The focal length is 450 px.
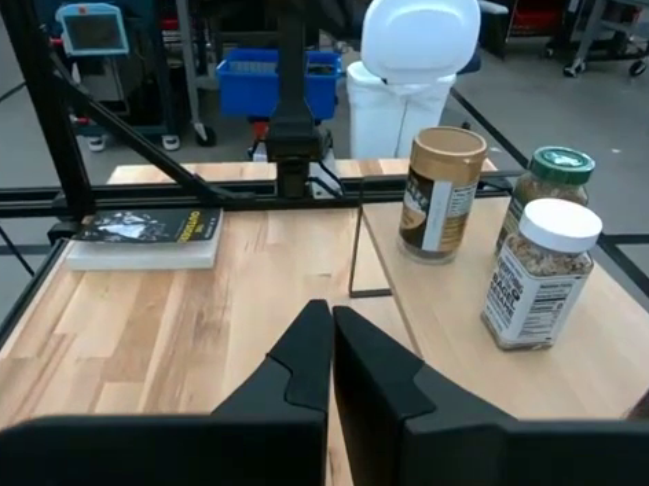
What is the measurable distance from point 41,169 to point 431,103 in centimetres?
208.6

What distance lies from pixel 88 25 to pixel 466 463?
264.3 cm

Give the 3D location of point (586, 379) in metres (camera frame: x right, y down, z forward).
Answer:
(0.182, 0.096, 0.323)

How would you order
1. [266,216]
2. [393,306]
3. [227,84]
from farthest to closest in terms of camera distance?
[227,84] > [266,216] > [393,306]

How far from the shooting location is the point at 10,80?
352.5 centimetres

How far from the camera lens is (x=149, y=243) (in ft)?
2.106

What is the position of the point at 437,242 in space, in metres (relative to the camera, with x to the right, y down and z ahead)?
(0.099, 0.000, 0.404)

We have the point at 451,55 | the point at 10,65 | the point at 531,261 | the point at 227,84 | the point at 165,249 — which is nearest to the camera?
the point at 531,261

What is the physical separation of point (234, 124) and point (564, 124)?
218.7 centimetres

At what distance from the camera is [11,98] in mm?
3304

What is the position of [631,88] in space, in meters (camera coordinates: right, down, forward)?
(2.414, -1.219, 3.706)

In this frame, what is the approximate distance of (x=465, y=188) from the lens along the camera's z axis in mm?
374

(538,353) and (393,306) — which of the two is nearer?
(538,353)

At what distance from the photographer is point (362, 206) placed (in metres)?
0.502

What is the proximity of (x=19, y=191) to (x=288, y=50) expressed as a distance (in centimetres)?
53.9

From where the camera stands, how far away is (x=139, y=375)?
0.479 m

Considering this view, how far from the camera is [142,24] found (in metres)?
2.204

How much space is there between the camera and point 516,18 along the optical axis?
4.251m

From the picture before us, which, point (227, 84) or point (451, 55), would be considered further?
point (227, 84)

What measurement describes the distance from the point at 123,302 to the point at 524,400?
1.572 feet

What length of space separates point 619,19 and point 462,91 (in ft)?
4.754

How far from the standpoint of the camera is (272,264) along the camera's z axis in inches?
25.36

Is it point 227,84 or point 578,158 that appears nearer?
point 578,158
